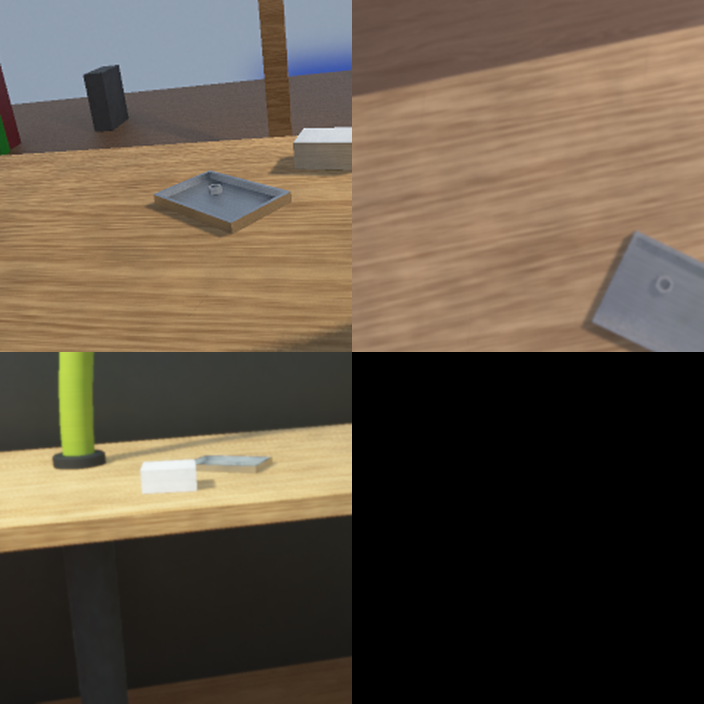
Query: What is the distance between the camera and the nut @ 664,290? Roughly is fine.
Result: Approximately 39 centimeters.
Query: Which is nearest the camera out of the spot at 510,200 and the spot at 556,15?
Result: The nearer one is the spot at 510,200.
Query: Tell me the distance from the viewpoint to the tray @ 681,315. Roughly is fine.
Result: The tray @ 681,315 sits about 39 centimeters away.
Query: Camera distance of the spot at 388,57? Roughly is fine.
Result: Around 119 centimeters.
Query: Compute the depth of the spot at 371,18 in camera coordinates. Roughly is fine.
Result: It's roughly 120 centimeters from the lens.
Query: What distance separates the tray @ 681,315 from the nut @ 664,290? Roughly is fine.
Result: 3 centimeters or so.
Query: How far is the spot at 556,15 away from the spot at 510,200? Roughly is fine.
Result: Close to 80 centimeters.
